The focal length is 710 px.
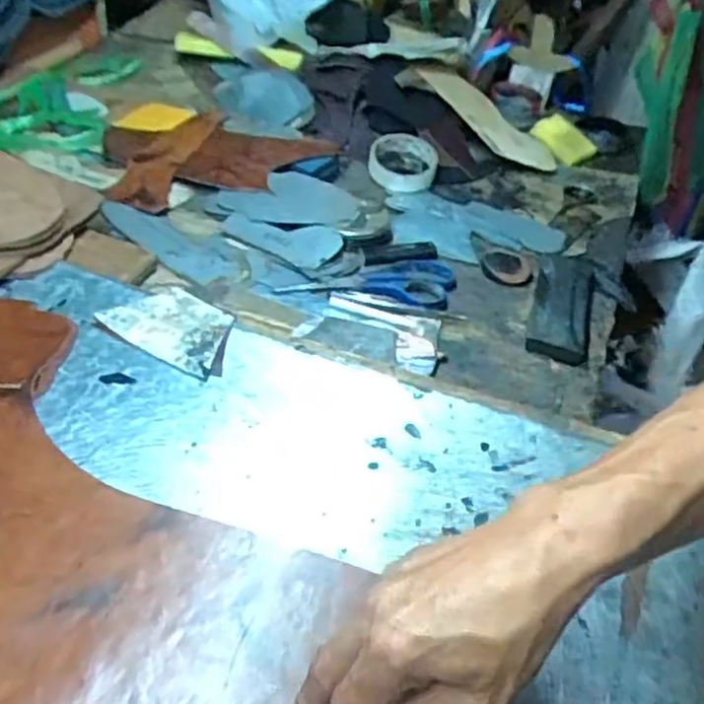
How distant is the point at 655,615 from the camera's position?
0.417m

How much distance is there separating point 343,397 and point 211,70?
712mm

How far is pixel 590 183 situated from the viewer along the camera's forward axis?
0.939m

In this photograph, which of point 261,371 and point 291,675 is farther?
point 261,371

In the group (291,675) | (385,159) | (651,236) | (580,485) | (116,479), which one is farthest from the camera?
(651,236)

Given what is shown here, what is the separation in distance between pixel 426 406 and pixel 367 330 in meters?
0.124

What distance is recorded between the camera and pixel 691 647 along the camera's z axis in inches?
15.94

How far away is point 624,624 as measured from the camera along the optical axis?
41.2 cm

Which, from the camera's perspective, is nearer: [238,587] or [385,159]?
[238,587]

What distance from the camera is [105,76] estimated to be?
0.996 meters

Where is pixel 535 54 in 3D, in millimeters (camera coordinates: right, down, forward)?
(265, -429, 1016)

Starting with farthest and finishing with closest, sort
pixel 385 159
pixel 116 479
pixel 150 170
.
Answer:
pixel 385 159 → pixel 150 170 → pixel 116 479

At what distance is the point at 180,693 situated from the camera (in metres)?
0.375

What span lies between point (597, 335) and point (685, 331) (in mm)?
392

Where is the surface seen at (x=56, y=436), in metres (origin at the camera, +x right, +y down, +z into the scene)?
(-0.211, 0.060, 0.503)

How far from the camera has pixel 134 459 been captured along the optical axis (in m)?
0.492

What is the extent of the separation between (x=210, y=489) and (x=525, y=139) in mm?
739

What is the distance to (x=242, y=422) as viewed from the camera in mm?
523

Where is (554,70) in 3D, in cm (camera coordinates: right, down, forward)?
(30.6, -42.5, 106.4)

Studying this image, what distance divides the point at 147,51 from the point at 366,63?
34.7cm

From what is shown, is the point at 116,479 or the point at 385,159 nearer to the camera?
the point at 116,479

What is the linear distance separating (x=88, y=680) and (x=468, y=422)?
0.987 feet

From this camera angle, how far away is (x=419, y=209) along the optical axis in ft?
2.771
